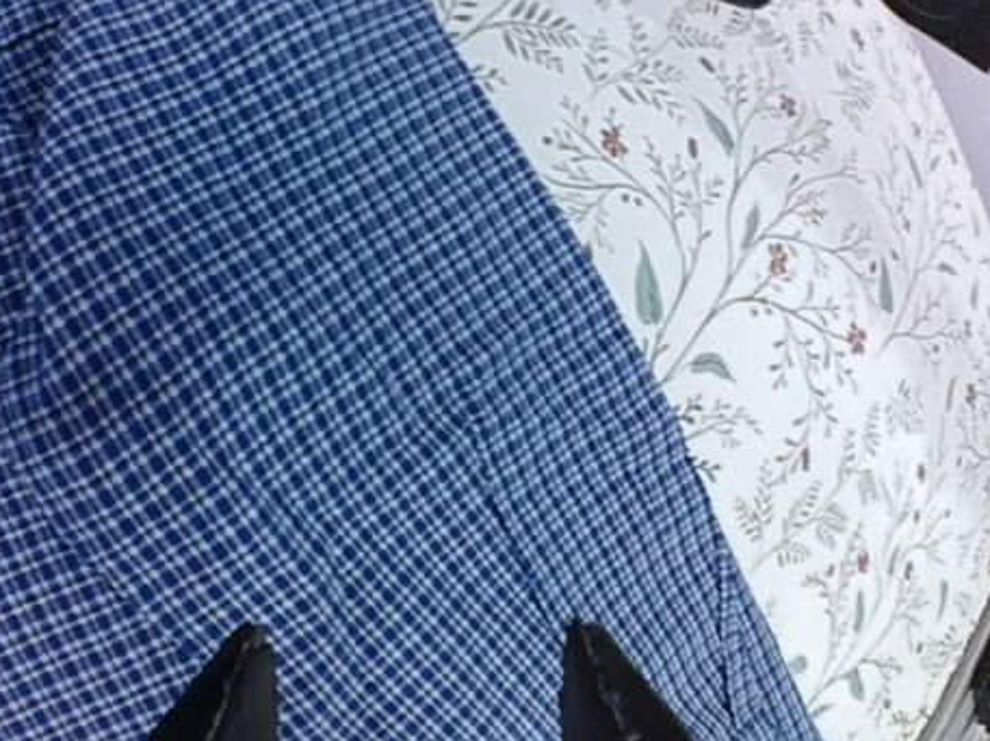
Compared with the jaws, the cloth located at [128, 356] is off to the left.
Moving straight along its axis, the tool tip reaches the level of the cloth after 0.075 metres.
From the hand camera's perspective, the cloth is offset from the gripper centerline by 0.003 metres up.
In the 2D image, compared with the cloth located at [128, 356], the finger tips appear lower.
